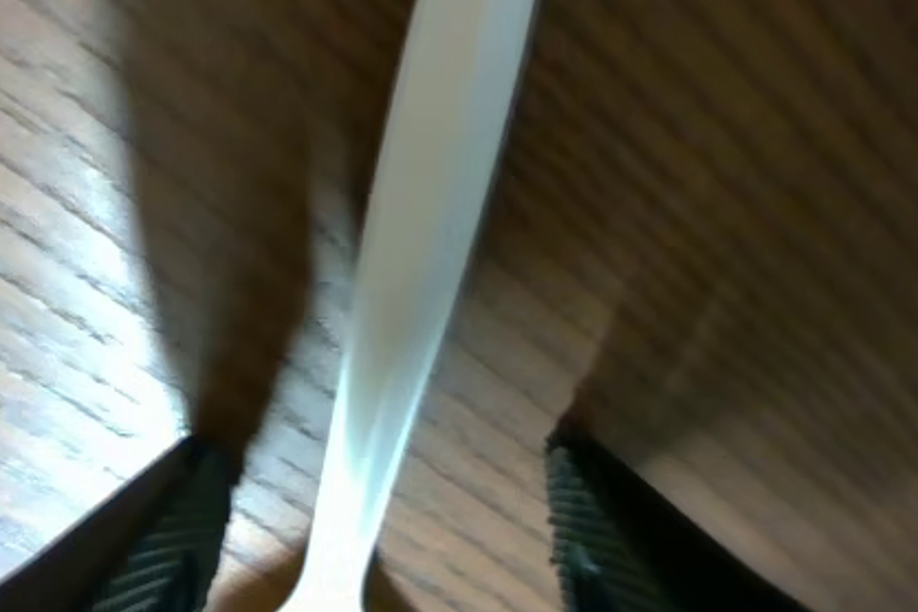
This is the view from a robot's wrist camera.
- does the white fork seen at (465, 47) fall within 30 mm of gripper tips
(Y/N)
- N
